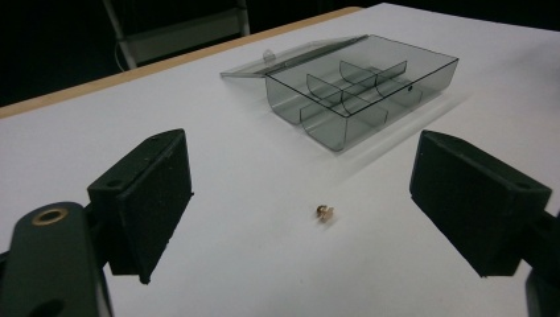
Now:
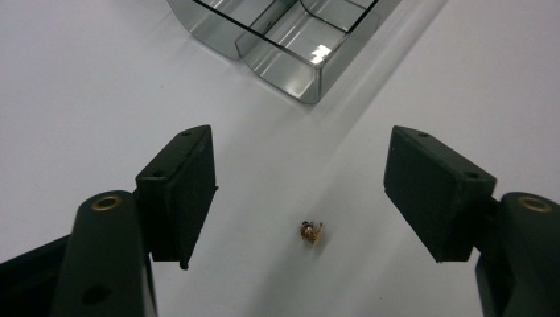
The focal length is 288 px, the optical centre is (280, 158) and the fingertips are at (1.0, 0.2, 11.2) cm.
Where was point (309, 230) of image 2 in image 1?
[323, 209]
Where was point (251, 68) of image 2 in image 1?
[305, 128]
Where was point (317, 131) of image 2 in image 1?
[338, 166]
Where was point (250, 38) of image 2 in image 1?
[313, 108]
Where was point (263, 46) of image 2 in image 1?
[320, 117]
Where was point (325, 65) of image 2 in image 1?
[351, 116]
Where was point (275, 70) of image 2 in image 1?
[320, 129]
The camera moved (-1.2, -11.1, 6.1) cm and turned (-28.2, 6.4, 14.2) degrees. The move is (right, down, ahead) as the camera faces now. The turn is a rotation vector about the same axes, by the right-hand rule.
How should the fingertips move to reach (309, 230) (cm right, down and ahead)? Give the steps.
Match in image 1: (323, 209)
Lens distortion: small
Without the rotation = (323, 209) rotated by (28.2, -6.4, -14.2) degrees = (285, 56)
Disparity in y = 56 − 230 = -174 px
Pixels from centre = 56 − 158 = -102 px
Depth = (focal length × move down − pixels from centre × move ahead) ÷ disparity = (288 × (-11.1) − (-102) × 6.1) ÷ (-174) = (-3196.8 − (-622.2)) ÷ (-174) = -2574.6 ÷ (-174) = 14.8 cm
Right of the camera = (x − centre x) × depth ÷ focal length = (309 − 280) × 14.8 ÷ 288 = 1.5 cm
Down from the camera = (y − centre y) × depth ÷ focal length = (230 − 158) × 14.8 ÷ 288 = 3.7 cm
From the fingertips = (right, down, depth) − fingertips = (1.5, 3.7, 14.8) − (1.0, 0.2, 11.2) = (0.5, 3.5, 3.6) cm
Between the fingers? no
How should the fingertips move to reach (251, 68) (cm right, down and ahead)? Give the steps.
Match in image 1: (305, 128)
Lens distortion: small
Without the rotation = (305, 128) rotated by (28.2, -6.4, -14.2) degrees = (244, -38)
Disparity in y = -38 − 68 = -106 px
Pixels from centre = -38 − 158 = -196 px
Depth = (focal length × move down − pixels from centre × move ahead) ÷ disparity = (288 × (-11.1) − (-196) × 6.1) ÷ (-106) = (-3196.8 − (-1195.6)) ÷ (-106) = -2001.2 ÷ (-106) = 18.9 cm
Right of the camera = (x − centre x) × depth ÷ focal length = (251 − 280) × 18.9 ÷ 288 = -1.9 cm
Down from the camera = (y − centre y) × depth ÷ focal length = (68 − 158) × 18.9 ÷ 288 = -5.9 cm
From the fingertips = (right, down, depth) − fingertips = (-1.9, -5.9, 18.9) − (1.0, 0.2, 11.2) = (-2.9, -6.1, 7.7) cm
Between the fingers? no
